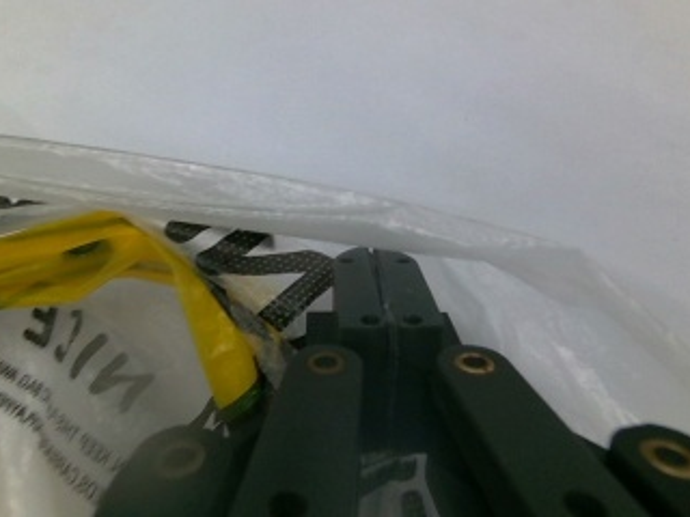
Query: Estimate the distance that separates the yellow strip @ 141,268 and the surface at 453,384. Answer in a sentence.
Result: distance from the yellow strip @ 141,268 to the surface at 453,384 is roughly 8.6 centimetres
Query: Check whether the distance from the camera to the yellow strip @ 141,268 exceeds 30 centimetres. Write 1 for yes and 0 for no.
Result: 0
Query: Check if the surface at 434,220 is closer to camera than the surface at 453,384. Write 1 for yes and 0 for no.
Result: 0
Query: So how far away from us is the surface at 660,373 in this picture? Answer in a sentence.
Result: Along the camera's viewing axis, the surface at 660,373 is 9.3 centimetres out.
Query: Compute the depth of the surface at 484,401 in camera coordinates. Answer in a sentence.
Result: The surface at 484,401 is at a depth of 6.3 centimetres.
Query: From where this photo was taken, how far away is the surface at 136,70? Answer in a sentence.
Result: Along the camera's viewing axis, the surface at 136,70 is 17.7 centimetres out.
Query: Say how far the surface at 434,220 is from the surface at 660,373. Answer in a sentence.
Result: The actual distance between the surface at 434,220 and the surface at 660,373 is close to 5.6 centimetres.
